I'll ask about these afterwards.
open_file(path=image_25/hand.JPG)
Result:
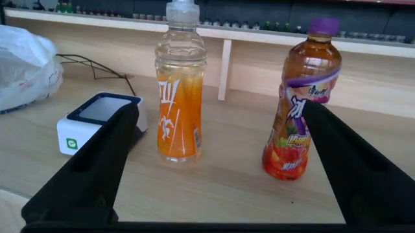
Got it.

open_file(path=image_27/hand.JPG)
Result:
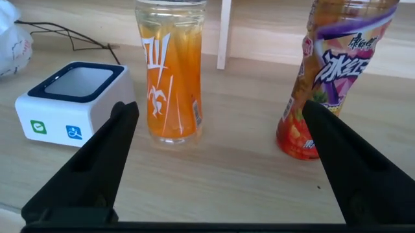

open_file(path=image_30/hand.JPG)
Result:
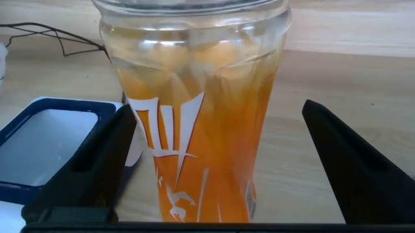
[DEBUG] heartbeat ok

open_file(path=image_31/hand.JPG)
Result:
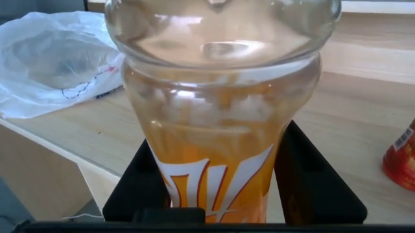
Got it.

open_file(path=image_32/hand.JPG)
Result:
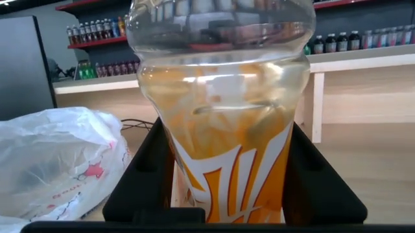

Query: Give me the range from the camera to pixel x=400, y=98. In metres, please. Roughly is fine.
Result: 0.48 m
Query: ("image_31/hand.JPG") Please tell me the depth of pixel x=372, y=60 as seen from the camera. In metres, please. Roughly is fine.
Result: 0.50 m
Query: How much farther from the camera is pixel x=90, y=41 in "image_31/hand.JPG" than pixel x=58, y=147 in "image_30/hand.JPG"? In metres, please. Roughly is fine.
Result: 0.43 m
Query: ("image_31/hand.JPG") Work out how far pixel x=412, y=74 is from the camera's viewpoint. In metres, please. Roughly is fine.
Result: 0.47 m
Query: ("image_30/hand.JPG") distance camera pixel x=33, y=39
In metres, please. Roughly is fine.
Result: 0.56 m
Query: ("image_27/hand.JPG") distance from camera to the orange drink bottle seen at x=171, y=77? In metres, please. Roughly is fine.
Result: 0.21 m
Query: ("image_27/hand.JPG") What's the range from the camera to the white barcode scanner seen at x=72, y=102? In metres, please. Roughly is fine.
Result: 0.24 m
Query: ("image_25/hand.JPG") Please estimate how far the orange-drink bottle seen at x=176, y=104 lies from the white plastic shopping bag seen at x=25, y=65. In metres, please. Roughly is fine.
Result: 0.55 m
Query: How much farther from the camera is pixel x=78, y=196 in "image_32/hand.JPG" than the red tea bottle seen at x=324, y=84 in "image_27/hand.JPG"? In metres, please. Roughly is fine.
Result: 0.15 m
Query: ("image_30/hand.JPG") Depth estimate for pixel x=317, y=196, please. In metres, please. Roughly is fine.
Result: 0.19 m
